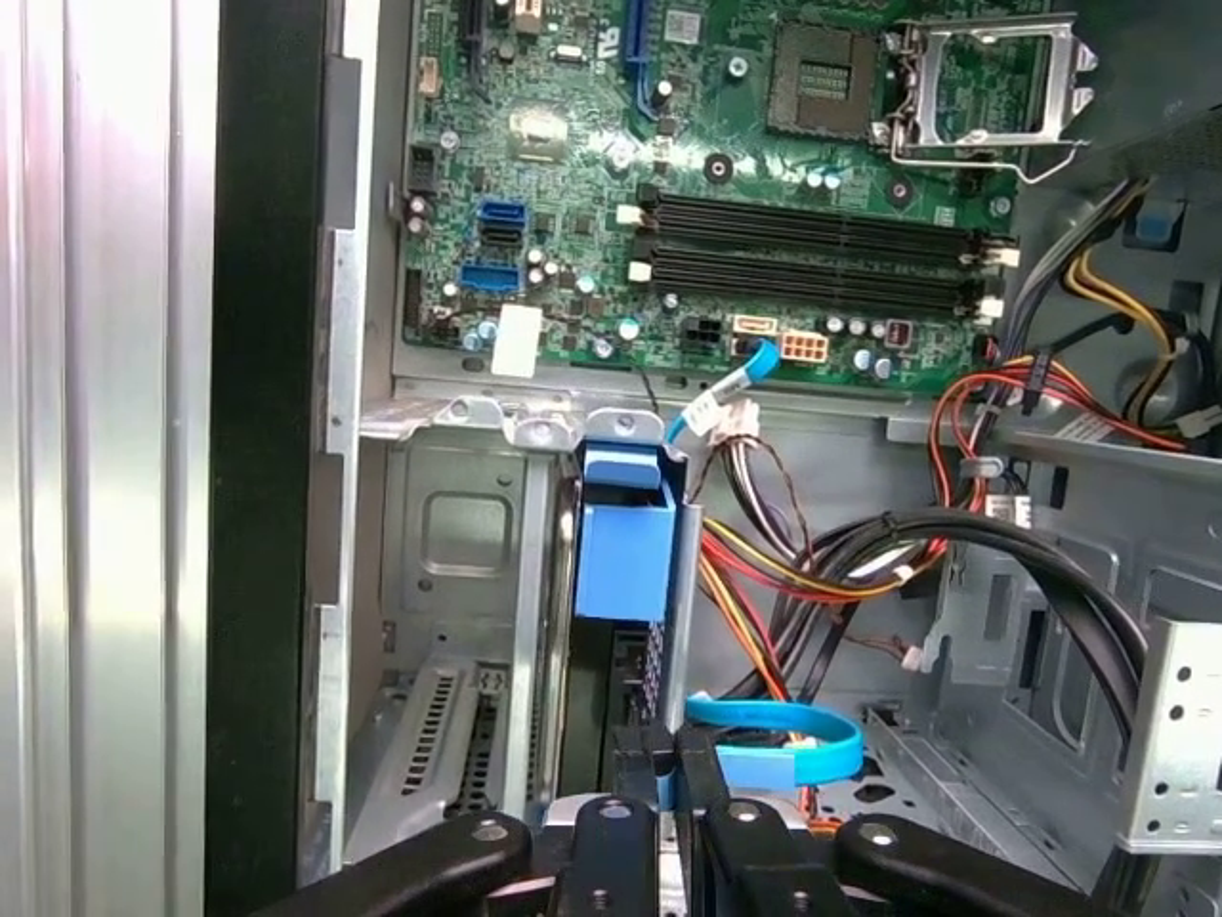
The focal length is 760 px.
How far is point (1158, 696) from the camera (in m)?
0.183
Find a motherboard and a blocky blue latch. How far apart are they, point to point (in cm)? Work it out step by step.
Motherboard: at (659, 172), depth: about 29.9 cm
Blocky blue latch: at (625, 549), depth: about 17.3 cm
Difference in the image plane: about 13.7 cm
Depth difference = 29.9 - 17.3 = 12.6 cm
Straight-line distance = sqrt(difference in the image plane^2 + depth difference^2) = sqrt(13.7^2 + 12.6^2) = 18.6 cm
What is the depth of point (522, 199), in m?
0.296
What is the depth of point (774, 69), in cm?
29.7
